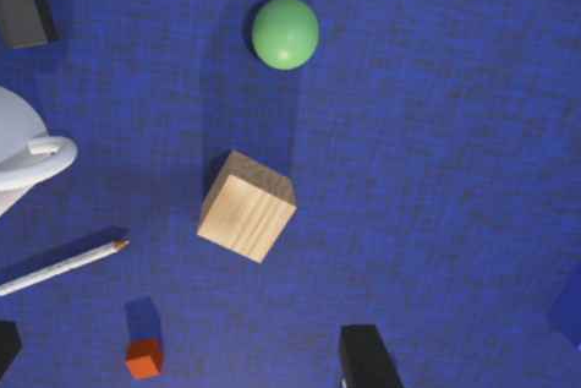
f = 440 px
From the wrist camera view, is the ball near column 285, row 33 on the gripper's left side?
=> no
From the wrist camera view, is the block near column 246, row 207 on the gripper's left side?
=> no
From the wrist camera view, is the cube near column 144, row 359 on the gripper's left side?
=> yes
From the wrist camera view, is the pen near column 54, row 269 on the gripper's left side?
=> yes
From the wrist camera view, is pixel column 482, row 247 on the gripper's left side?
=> no
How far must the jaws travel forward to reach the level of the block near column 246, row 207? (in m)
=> 0.162 m
